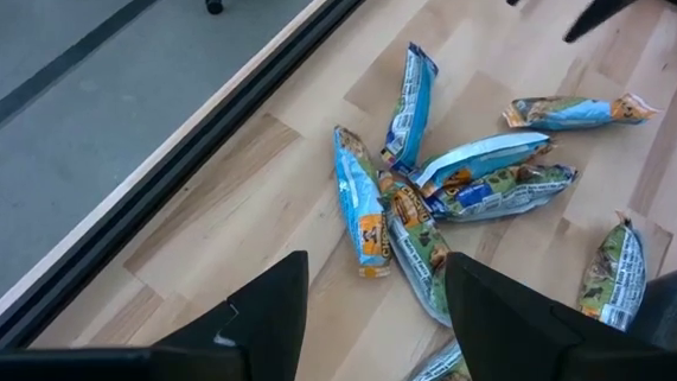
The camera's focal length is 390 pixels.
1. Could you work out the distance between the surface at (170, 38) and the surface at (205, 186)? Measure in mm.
around 1370 millimetres
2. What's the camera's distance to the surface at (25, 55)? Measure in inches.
around 55.1 inches
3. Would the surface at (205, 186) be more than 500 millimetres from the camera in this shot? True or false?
false
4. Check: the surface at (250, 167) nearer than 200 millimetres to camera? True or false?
false
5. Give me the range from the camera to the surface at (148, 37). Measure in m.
around 1.450 metres
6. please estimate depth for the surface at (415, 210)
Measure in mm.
around 295 millimetres
